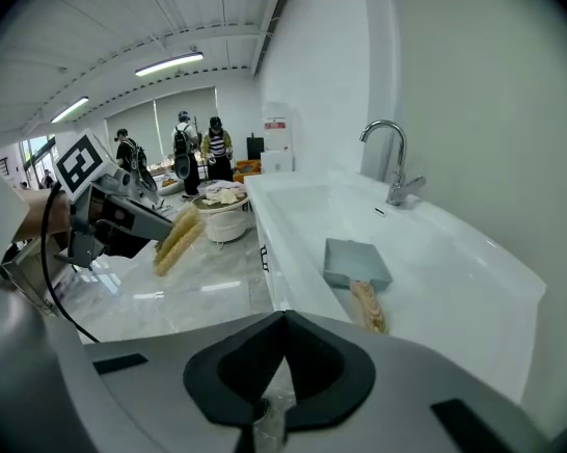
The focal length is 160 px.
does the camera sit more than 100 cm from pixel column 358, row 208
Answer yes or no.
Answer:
no
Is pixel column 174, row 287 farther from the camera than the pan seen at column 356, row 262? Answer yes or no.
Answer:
yes
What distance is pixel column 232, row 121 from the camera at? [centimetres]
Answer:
Estimated at 362.2 cm.
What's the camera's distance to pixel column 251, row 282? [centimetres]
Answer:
Pixel column 251, row 282 sits about 121.6 cm away.
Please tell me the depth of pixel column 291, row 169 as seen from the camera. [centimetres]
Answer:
Roughly 164.4 cm from the viewpoint.
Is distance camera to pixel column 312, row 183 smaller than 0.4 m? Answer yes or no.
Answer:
no
